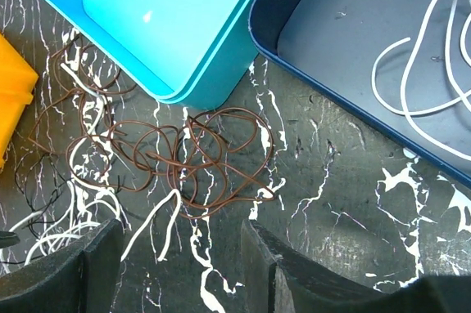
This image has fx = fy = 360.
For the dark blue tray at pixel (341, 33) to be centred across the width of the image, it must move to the left.
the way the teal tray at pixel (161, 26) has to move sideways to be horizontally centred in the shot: right.
